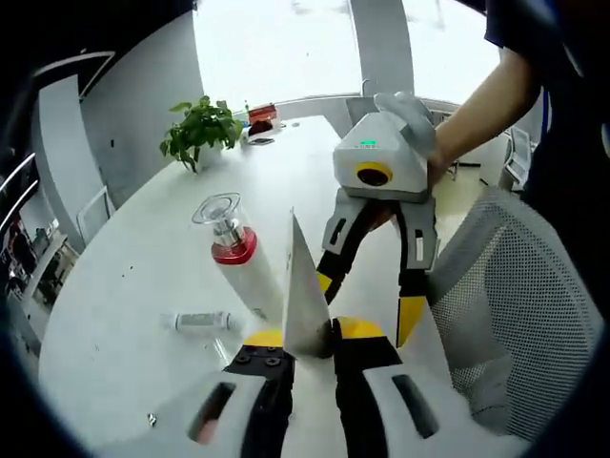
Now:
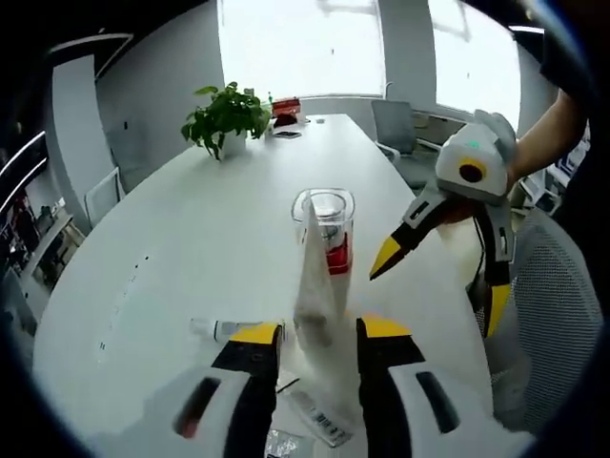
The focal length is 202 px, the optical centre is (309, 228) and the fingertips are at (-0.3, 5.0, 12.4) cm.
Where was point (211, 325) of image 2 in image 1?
[173, 318]
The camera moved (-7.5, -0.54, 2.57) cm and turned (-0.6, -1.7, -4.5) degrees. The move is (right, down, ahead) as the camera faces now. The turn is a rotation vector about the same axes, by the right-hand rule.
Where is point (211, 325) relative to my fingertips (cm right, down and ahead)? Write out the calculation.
Same point in image 1: (173, 318)
Lens distortion: too large to triangulate
Depth ≈ 19.9 cm
Right of the camera ≈ -11.7 cm
Down from the camera ≈ 11.6 cm
Offset = (right, down, depth) − fingertips = (-11.7, 11.6, 19.9) − (-0.3, 5.0, 12.4) = (-11.4, 6.6, 7.5) cm
Between the fingers? no
